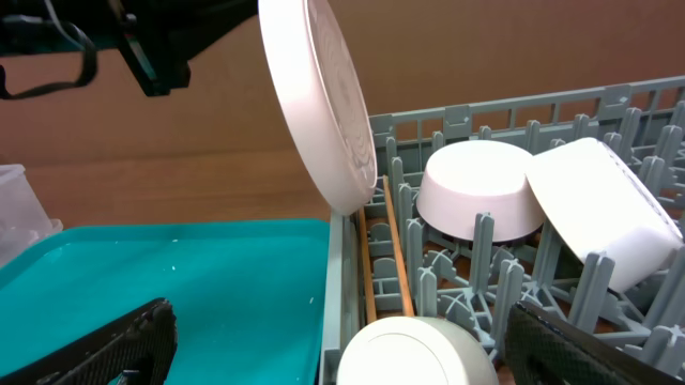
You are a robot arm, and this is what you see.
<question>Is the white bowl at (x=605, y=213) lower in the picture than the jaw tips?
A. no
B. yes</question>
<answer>A. no</answer>
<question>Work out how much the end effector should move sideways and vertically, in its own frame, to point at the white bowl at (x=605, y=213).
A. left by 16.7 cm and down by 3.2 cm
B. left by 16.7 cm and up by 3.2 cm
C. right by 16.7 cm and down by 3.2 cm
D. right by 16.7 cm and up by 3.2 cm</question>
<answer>C. right by 16.7 cm and down by 3.2 cm</answer>
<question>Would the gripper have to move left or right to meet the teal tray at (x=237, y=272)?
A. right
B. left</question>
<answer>B. left</answer>
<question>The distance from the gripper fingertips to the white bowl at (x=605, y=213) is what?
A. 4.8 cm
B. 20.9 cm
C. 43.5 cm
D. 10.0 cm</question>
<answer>B. 20.9 cm</answer>
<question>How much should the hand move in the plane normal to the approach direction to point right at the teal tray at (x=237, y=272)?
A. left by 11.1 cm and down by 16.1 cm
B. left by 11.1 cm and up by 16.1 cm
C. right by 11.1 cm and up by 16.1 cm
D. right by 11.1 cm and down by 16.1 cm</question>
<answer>A. left by 11.1 cm and down by 16.1 cm</answer>
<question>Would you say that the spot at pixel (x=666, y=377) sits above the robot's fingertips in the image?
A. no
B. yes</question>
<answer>A. no</answer>
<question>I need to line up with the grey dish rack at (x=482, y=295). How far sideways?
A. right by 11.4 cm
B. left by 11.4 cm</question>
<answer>A. right by 11.4 cm</answer>
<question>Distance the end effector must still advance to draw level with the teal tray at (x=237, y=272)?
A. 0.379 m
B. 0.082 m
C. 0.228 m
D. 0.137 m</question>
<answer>C. 0.228 m</answer>
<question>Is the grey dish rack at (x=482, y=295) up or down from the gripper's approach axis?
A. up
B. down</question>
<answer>B. down</answer>
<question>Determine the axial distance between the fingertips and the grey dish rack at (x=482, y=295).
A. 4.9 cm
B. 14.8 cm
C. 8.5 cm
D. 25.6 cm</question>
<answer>B. 14.8 cm</answer>
